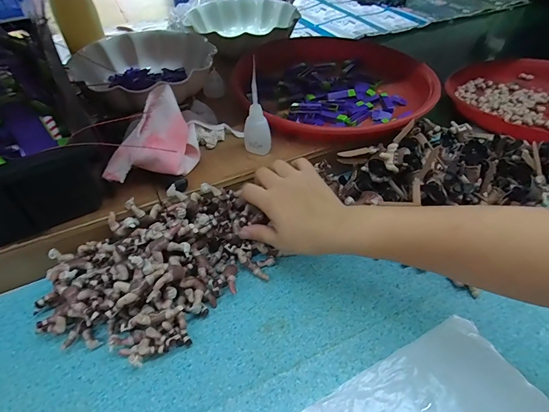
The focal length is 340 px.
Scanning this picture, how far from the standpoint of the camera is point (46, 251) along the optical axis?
1.189 feet

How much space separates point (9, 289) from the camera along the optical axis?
37.3 cm

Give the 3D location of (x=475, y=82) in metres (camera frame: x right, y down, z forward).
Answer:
(0.401, -0.247, 0.683)

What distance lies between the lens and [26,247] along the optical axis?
356 millimetres

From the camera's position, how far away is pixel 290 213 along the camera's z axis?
0.337 m

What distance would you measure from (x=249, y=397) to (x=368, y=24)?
0.915m

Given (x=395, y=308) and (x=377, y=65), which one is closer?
(x=395, y=308)

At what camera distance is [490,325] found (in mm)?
356

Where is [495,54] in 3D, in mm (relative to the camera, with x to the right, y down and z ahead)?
(782, -534, 1208)

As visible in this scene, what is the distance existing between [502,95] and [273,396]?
647 millimetres

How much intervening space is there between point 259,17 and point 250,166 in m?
0.447

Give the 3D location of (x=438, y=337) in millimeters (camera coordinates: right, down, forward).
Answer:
(168, 134, 349)

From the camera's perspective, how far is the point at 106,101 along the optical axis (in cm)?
47.5

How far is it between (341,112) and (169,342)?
369 millimetres

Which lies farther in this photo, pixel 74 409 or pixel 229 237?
pixel 229 237

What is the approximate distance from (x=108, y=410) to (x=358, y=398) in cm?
22.3

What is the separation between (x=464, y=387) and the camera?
319mm

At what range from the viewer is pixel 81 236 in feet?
1.252

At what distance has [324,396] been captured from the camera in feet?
1.015

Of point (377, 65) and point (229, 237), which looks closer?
point (229, 237)

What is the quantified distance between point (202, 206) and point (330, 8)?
854 mm

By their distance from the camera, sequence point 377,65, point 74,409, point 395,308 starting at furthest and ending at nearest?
point 377,65, point 395,308, point 74,409

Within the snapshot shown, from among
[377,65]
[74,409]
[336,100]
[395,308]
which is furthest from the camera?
[377,65]
